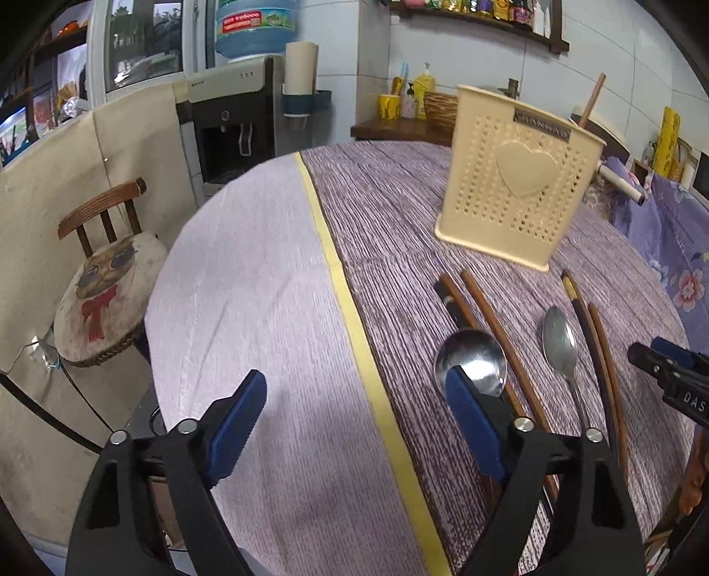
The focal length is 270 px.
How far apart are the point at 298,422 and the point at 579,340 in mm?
231

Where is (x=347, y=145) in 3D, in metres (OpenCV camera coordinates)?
(-0.018, -0.326, 0.517)

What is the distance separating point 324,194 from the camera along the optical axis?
1.063 ft

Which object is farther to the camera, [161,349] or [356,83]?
[356,83]

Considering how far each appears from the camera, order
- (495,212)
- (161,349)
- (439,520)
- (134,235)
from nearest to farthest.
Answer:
(439,520)
(161,349)
(495,212)
(134,235)

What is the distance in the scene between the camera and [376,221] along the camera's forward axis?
0.281 m

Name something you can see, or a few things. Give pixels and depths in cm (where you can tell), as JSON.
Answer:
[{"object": "cream perforated utensil holder", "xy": [518, 186], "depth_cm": 19.3}, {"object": "water dispenser", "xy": [234, 119]}, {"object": "wooden chair", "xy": [102, 283]}, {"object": "yellow tape strip", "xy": [349, 301], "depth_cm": 19.7}]

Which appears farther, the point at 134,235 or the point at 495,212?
the point at 134,235

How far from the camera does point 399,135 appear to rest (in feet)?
2.357

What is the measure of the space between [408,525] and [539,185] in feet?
0.860

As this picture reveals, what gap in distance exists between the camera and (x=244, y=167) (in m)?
0.748

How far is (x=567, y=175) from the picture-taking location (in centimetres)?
16.4

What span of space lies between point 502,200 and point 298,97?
658 millimetres

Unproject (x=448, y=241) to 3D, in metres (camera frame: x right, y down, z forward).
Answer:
(0.094, -0.057, 0.258)

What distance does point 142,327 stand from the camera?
33.3cm

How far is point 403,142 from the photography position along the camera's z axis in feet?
1.846

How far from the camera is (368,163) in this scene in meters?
0.422

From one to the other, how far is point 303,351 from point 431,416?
86 mm
